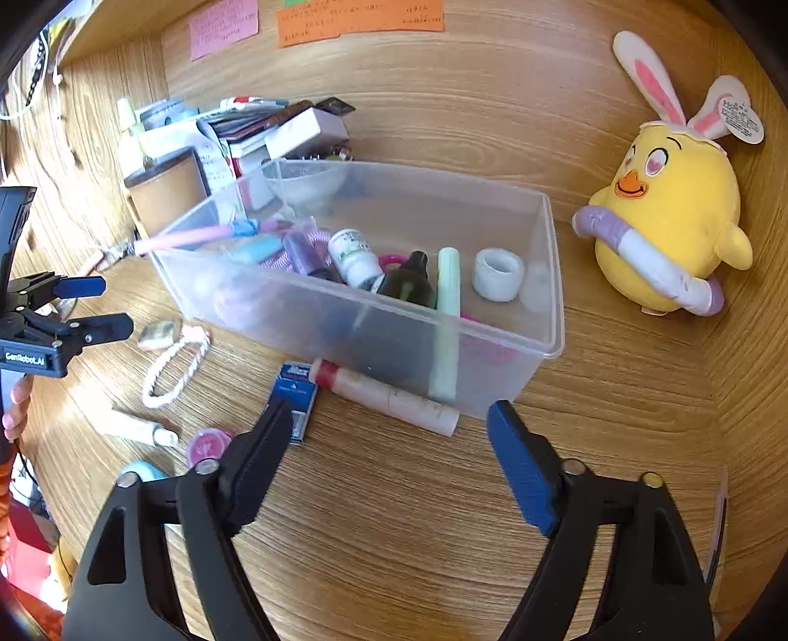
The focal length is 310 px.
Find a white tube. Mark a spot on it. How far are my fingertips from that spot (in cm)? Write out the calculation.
Where the fingertips would meet: pixel (390, 411), depth: about 12.9 cm
White tube: pixel (422, 412), depth: about 15.0 cm
Ahead = object depth - fingertip depth = 15.0 - 12.9 = 2.1 cm
Right of the fingertips: about 1.7 cm
Down from the fingertips: about 0.7 cm
Total distance = sqrt(ahead^2 + right^2 + down^2) = sqrt(2.1^2 + 1.7^2 + 0.7^2) = 2.8 cm
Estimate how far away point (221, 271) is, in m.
0.146
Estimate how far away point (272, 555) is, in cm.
10.9
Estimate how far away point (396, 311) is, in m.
0.118
